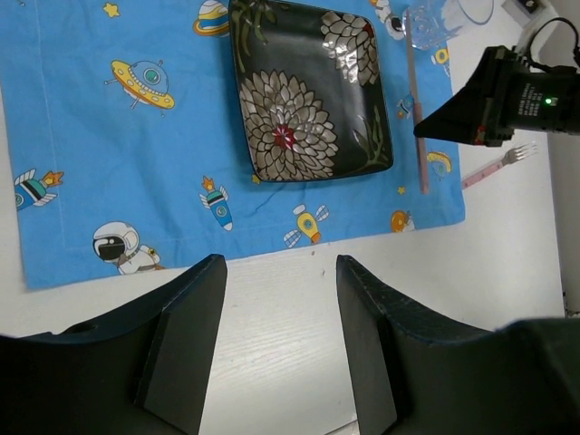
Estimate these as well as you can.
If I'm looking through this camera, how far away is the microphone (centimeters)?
I can't answer that: there isn't a microphone in the photo.
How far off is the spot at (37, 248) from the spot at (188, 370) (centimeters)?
Close to 24.5 cm.
